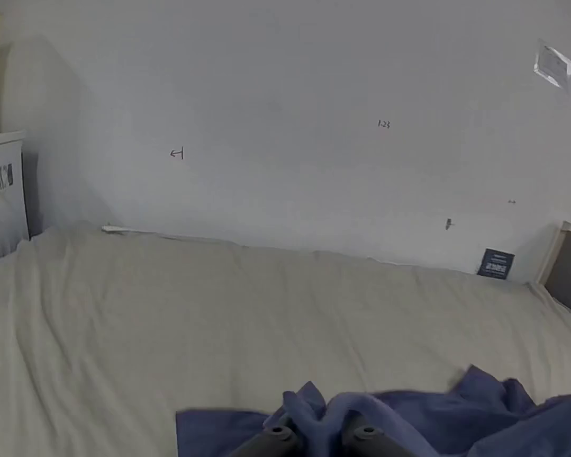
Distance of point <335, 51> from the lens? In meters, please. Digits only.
0.855
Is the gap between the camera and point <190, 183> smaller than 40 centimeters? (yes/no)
no
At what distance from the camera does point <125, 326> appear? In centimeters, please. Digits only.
47.7
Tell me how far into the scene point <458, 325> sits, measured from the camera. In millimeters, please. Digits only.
633
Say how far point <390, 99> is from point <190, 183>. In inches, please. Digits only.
27.7
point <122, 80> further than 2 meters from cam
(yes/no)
no
